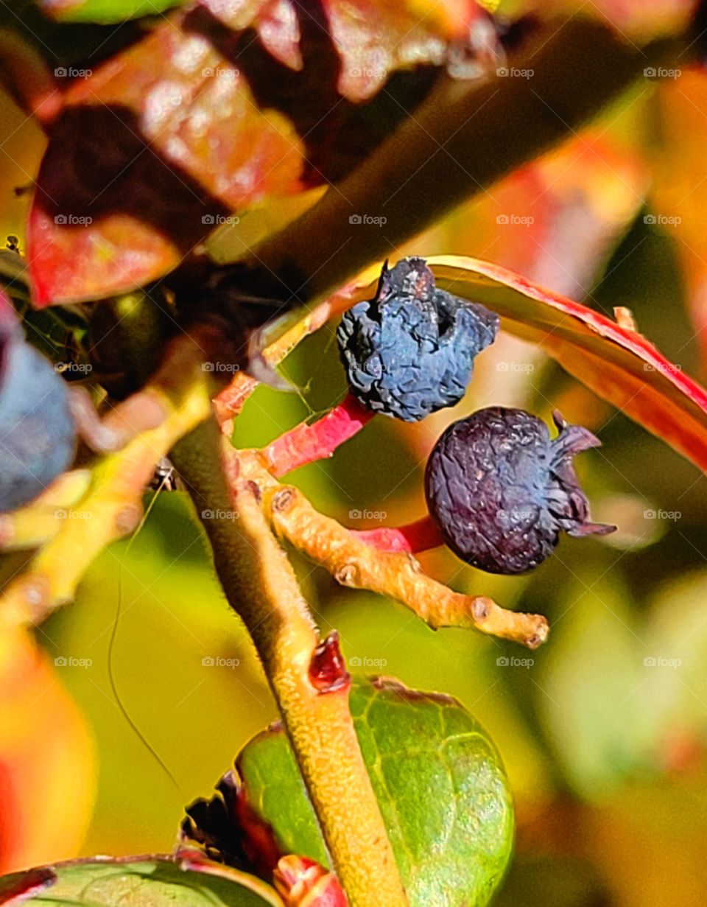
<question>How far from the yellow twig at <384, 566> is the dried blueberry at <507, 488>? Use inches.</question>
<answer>Somewhere around 0.3 inches.</answer>
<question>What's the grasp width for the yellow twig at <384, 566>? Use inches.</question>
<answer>0.1 inches, roughly.</answer>
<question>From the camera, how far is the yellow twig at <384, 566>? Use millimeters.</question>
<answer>Estimated at 82 millimeters.</answer>
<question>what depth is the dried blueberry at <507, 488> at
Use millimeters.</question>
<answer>Its depth is about 84 millimeters.</answer>
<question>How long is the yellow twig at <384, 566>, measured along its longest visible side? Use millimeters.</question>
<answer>It measures roughly 20 millimeters.</answer>
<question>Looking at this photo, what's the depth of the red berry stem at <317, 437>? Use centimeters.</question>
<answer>Roughly 8.6 centimeters from the viewpoint.</answer>
